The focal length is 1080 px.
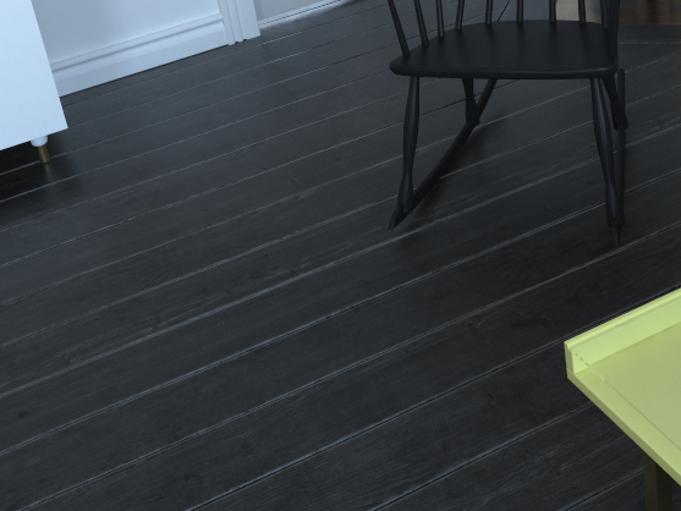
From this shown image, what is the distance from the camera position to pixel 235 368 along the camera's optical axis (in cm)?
228

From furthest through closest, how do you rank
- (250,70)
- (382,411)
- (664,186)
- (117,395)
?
(250,70)
(664,186)
(117,395)
(382,411)

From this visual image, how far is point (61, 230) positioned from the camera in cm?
285

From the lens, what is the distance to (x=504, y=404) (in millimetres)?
2063

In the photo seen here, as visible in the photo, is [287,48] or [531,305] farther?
[287,48]

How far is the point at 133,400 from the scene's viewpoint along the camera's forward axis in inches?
88.4

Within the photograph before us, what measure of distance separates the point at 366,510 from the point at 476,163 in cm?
114

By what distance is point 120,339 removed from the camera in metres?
2.42

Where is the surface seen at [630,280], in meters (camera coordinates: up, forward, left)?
(-0.05, 2.30, -0.60)

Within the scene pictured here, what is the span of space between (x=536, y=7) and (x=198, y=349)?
73.9 inches

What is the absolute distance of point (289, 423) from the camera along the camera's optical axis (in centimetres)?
212

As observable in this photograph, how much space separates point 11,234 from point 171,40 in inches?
42.6

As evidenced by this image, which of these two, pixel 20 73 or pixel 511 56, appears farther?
pixel 20 73

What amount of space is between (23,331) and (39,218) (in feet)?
1.67

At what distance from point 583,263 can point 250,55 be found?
65.6 inches

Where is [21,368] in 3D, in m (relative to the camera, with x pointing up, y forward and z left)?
(-0.23, 2.39, 0.68)

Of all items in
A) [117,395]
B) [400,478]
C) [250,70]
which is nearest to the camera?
[400,478]

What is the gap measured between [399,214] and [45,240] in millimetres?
939

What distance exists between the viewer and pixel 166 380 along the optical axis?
2.28 meters

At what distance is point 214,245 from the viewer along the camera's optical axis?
2675 mm

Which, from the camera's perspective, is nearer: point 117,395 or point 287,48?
point 117,395

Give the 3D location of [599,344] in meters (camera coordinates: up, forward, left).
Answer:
(-0.83, 10.79, -2.51)

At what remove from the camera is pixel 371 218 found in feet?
8.72
